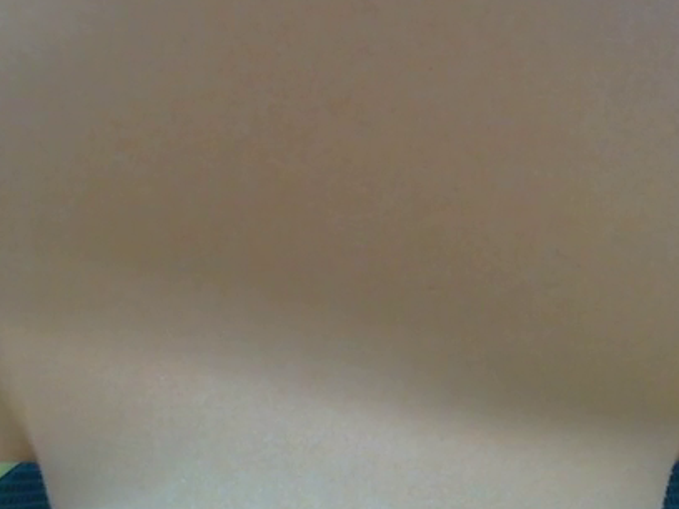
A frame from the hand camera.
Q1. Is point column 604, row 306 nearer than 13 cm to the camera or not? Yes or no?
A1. yes

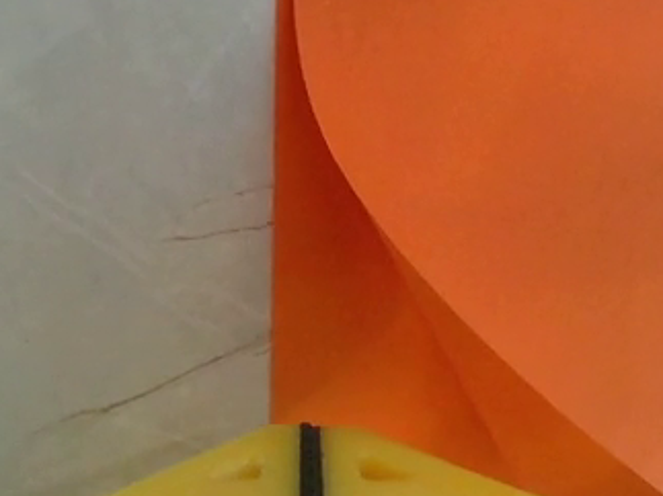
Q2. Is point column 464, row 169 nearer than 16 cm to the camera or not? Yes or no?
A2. yes

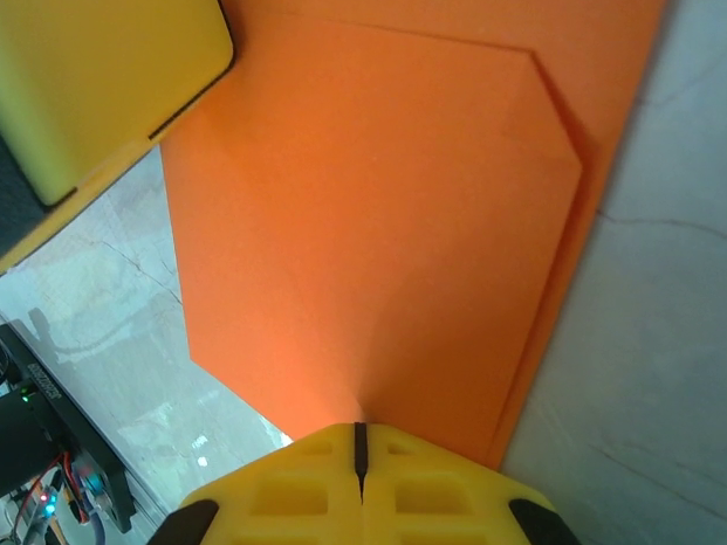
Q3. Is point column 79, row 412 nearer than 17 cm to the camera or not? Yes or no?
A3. no

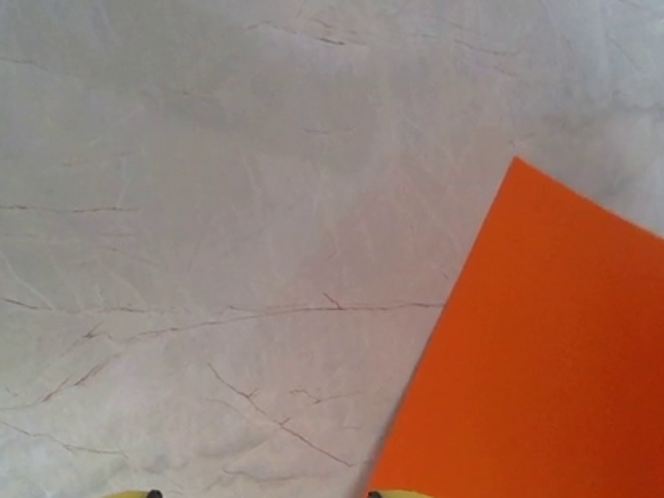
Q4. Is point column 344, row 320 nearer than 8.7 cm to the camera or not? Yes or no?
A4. no

